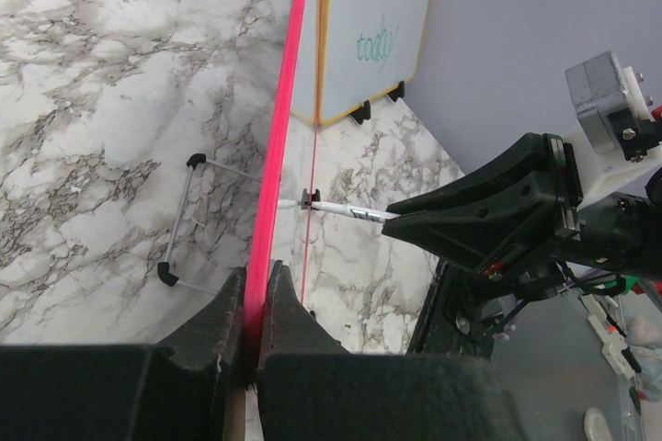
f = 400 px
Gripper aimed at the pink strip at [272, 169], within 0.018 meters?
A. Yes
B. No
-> B
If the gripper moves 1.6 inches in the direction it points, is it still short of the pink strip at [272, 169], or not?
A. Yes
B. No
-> B
